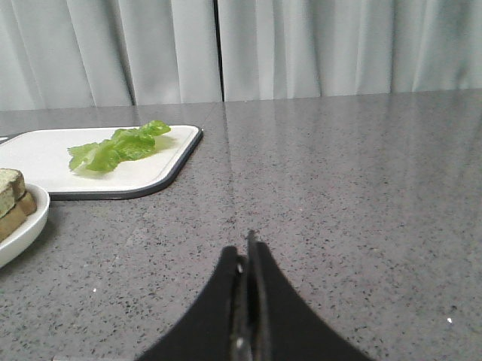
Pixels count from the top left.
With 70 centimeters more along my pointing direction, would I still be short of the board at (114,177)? Nope.
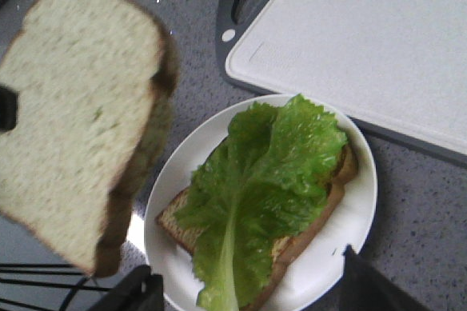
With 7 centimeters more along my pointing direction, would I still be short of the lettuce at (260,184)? Yep.
